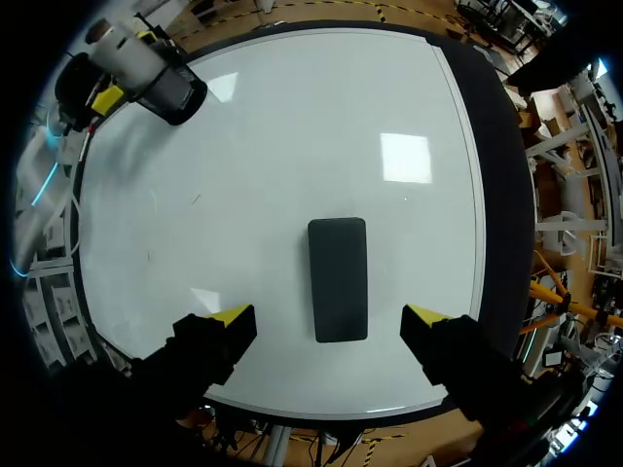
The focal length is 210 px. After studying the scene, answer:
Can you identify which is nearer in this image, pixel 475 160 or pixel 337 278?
pixel 337 278

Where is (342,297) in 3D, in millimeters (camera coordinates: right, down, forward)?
(15, 52, 166)

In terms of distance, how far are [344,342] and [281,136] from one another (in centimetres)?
23.8

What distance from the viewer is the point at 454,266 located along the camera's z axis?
19.5cm

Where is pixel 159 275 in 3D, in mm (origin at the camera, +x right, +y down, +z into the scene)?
(-236, 59, 218)

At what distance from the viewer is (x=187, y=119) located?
0.211m

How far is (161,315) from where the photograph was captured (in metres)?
0.220

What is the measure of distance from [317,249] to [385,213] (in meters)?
0.081

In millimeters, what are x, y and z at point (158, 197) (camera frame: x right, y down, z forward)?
(-235, -52, 216)

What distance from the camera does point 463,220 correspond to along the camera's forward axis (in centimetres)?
19.4

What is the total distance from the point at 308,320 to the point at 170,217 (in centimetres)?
21.8

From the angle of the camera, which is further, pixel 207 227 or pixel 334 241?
pixel 207 227

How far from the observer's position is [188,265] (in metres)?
0.214

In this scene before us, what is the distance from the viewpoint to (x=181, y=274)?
21.5cm

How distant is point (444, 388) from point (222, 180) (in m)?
0.413

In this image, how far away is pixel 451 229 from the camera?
0.195 m

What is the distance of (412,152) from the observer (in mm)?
196

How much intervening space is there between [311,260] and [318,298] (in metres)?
0.033

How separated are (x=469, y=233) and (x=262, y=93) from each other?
0.989ft

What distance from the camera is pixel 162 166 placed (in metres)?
0.215

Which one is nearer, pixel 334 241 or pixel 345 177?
pixel 334 241
